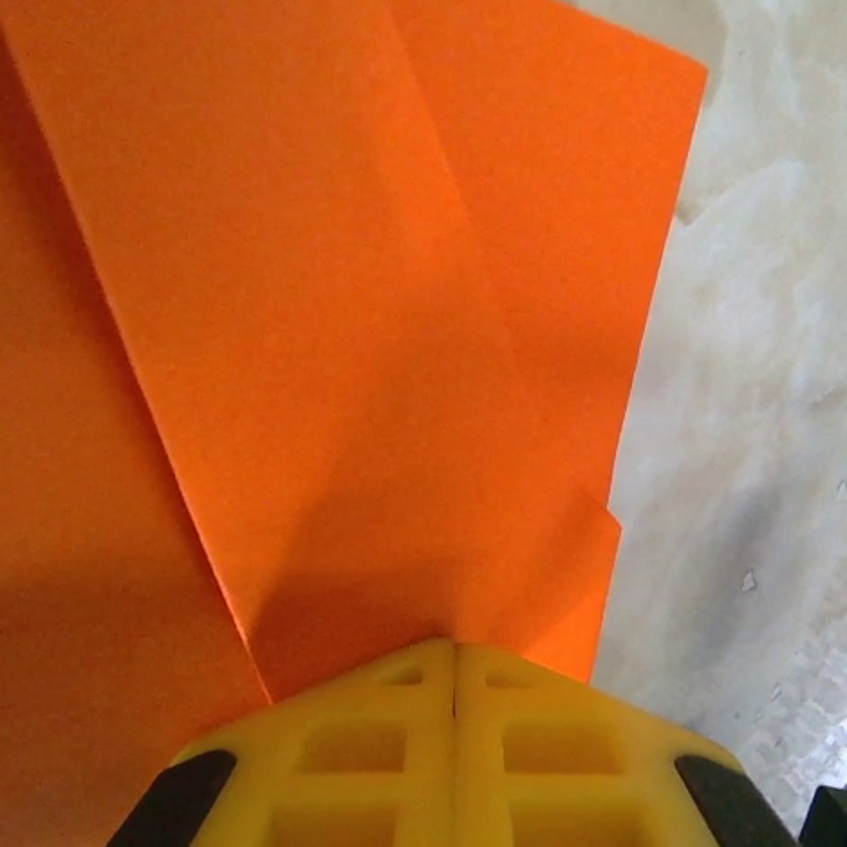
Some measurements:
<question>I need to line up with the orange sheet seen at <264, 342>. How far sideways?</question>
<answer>Left: 1.6 cm</answer>
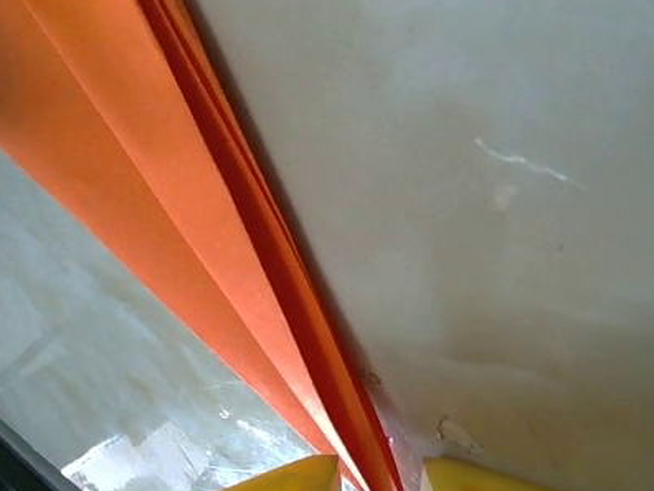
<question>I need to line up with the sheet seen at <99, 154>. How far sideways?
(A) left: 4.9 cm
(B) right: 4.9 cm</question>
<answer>(A)</answer>
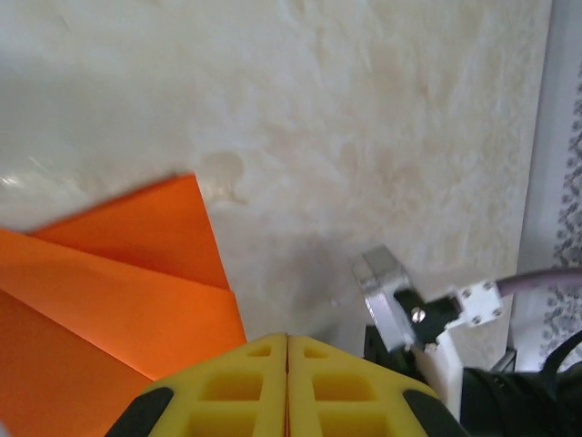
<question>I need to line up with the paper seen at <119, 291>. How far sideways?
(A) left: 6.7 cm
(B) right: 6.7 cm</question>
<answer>(A)</answer>
